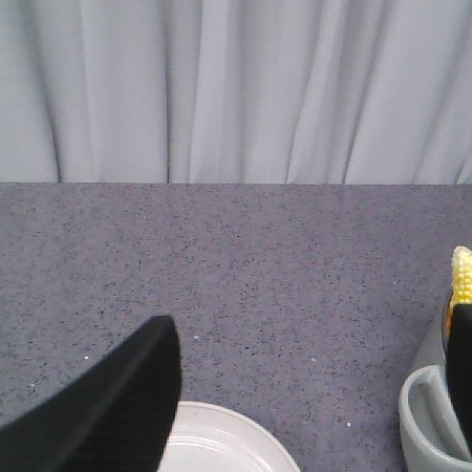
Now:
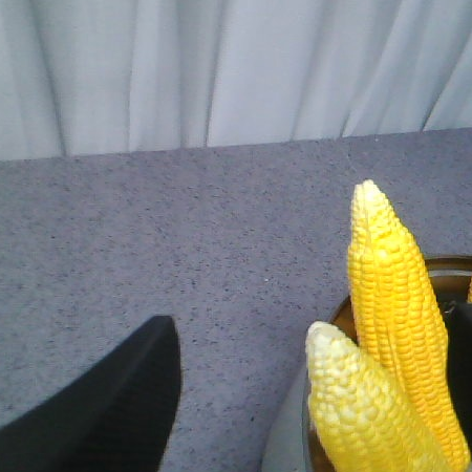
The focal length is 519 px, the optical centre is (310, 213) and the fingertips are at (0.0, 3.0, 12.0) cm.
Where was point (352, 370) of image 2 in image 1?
out of view
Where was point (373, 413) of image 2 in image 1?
out of view
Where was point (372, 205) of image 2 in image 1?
out of view
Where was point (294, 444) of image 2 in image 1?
[435, 347]
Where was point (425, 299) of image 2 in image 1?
out of view
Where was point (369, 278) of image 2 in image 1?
out of view
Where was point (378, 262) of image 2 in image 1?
out of view
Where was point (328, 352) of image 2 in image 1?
[468, 261]
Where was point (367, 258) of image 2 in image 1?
out of view
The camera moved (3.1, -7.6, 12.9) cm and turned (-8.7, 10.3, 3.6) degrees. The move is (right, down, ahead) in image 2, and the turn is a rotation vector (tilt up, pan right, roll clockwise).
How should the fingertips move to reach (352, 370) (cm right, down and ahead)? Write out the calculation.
Match in image 1: out of view, so can't triangulate
Estimated depth: about 20.4 cm
Right of the camera = (x - centre x) * depth / focal length = (352 - 310) * 20.4 / 519 = 1.7 cm
Down from the camera = (y - centre y) * depth / focal length = (370 - 213) * 20.4 / 519 = 6.2 cm
From the fingertips = (right, down, depth) - fingertips = (1.7, 6.2, 20.4) - (0.0, 3.0, 12.0) = (1.7, 3.2, 8.4) cm
Would closing now pinch that exact spot? no
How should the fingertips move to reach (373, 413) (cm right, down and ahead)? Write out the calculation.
Match in image 1: out of view, so can't triangulate
Estimated depth: about 20.5 cm
Right of the camera = (x - centre x) * depth / focal length = (373 - 310) * 20.5 / 519 = 2.5 cm
Down from the camera = (y - centre y) * depth / focal length = (413 - 213) * 20.5 / 519 = 7.9 cm
From the fingertips = (right, down, depth) - fingertips = (2.5, 7.9, 20.5) - (0.0, 3.0, 12.0) = (2.5, 4.9, 8.5) cm
Would closing now pinch that exact spot? no
